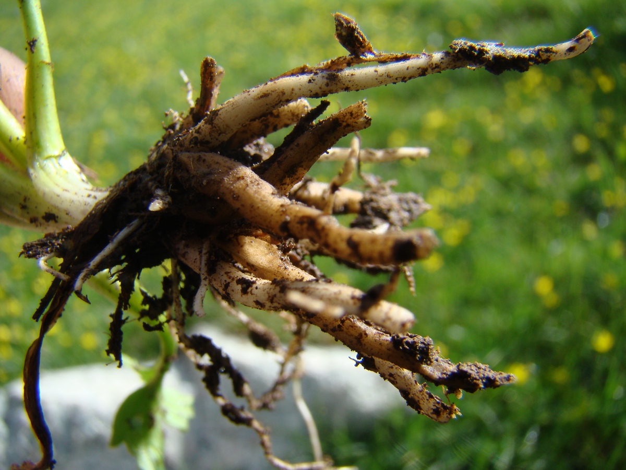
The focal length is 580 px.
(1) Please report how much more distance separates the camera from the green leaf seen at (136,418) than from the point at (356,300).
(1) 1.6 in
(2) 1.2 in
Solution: (1) 1.6 in
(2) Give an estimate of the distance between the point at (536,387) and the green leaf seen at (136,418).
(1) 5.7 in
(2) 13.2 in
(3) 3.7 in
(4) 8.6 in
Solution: (3) 3.7 in
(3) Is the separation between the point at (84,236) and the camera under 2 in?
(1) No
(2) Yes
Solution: (1) No
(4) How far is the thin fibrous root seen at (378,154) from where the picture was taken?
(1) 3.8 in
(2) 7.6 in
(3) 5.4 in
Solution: (1) 3.8 in
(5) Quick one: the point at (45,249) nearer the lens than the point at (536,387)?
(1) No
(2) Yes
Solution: (2) Yes
